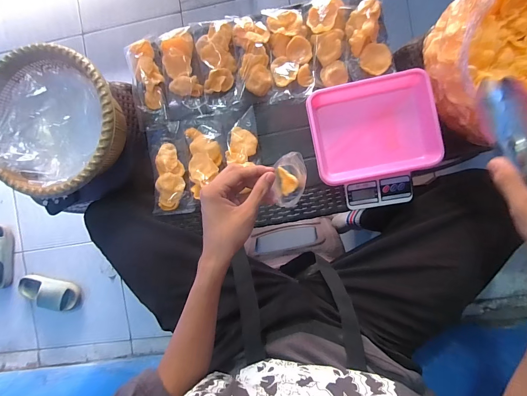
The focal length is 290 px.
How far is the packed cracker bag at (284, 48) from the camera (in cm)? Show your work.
Edges: (285, 8), (292, 99)
Actual size ≈ 18.8 cm
Apparent size = √((292 - 285)² + (99 - 8)²) = 91 px
Distance = focal length × actual size / apparent size = 290 × 18.8 / 91 = 59.9 cm
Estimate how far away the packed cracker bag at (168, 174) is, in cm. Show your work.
Edges: (167, 122), (176, 214)
Actual size ≈ 19.9 cm
Apparent size = √((176 - 167)² + (214 - 122)²) = 92 px
Distance = focal length × actual size / apparent size = 290 × 19.9 / 92 = 62.7 cm
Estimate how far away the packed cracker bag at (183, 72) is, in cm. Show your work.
Edges: (175, 29), (191, 109)
Actual size ≈ 17.3 cm
Apparent size = √((191 - 175)² + (109 - 29)²) = 82 px
Distance = focal length × actual size / apparent size = 290 × 17.3 / 82 = 61.2 cm
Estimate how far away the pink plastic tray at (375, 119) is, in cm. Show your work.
Edges: (312, 141), (437, 115)
Actual size ≈ 24.1 cm
Apparent size = √((437 - 312)² + (141 - 115)²) = 128 px
Distance = focal length × actual size / apparent size = 290 × 24.1 / 128 = 54.6 cm
